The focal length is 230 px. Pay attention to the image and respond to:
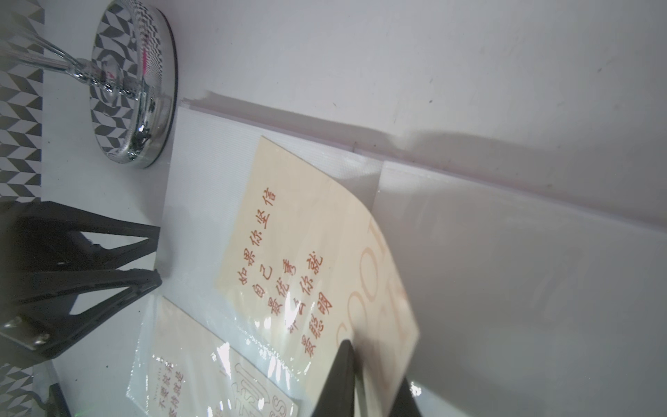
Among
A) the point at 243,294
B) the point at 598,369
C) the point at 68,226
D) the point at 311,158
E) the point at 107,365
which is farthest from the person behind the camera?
the point at 107,365

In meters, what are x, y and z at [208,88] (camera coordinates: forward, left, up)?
(0.194, 0.111, 0.098)

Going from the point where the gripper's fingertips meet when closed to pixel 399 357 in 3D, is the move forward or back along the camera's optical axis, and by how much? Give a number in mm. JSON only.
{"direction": "back", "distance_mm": 27}

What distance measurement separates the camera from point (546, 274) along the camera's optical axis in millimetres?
88

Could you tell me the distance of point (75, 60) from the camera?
0.685 feet

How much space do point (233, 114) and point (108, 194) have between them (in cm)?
25.2

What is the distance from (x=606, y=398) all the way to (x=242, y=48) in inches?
10.11

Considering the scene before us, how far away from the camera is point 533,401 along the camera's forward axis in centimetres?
9.0

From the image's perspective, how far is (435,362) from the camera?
0.352ft

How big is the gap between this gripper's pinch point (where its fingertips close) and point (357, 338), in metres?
0.004

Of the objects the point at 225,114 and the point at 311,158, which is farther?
the point at 225,114

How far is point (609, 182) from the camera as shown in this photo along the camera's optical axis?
0.08m

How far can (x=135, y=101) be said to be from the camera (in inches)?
8.45

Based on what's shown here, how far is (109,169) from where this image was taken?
0.977 feet

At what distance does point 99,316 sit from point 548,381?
263mm

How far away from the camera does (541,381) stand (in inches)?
3.51

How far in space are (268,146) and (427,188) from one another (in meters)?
0.10

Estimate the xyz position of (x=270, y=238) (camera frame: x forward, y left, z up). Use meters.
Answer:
(0.139, 0.042, -0.014)

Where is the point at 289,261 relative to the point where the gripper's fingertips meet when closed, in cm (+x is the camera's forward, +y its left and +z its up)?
(3.8, 3.4, 2.5)

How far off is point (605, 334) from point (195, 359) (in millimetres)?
233

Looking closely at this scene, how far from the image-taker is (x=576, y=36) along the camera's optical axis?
8.7 cm

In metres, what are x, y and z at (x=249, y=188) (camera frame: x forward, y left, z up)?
(0.148, 0.058, 0.015)

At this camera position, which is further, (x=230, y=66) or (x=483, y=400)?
(x=230, y=66)

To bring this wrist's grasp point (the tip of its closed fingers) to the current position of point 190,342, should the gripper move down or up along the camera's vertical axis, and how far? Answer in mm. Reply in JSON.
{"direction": "down", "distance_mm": 42}

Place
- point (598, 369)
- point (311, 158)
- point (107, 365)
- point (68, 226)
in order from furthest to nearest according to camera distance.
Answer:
point (107, 365) → point (68, 226) → point (311, 158) → point (598, 369)

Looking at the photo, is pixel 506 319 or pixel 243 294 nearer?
pixel 506 319

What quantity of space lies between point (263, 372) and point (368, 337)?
96 mm
